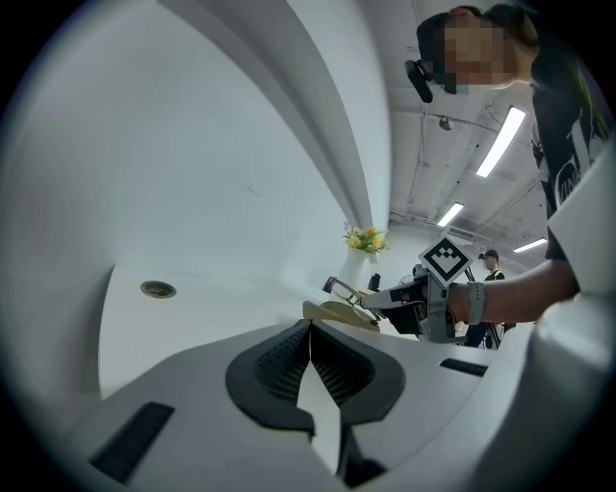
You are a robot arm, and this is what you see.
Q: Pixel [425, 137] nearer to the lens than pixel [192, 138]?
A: No.
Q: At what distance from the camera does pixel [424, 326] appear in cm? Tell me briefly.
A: Close to 17.1 cm.
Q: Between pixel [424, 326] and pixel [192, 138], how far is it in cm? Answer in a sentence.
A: I'd say 58.3 cm.
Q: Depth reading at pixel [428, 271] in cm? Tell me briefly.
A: About 18.0 cm.
